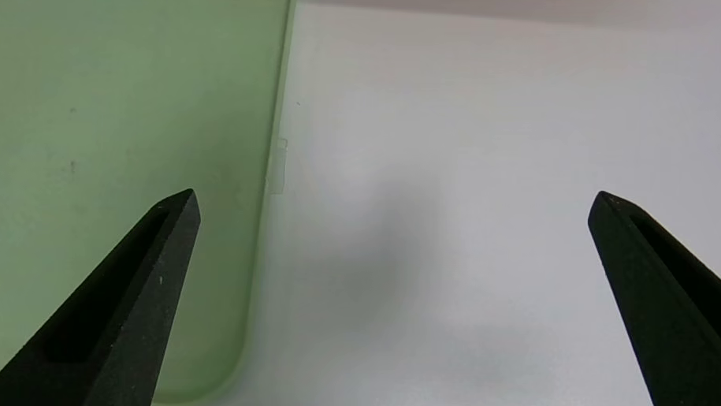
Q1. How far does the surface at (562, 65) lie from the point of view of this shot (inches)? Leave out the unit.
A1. 12.0

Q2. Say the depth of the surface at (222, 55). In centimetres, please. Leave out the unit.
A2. 29.8

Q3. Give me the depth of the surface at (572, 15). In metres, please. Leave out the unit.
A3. 0.315

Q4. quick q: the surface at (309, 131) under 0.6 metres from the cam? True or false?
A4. True

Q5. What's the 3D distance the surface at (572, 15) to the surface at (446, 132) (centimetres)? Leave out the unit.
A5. 11.1

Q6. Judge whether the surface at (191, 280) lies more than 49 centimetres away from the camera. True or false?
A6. False

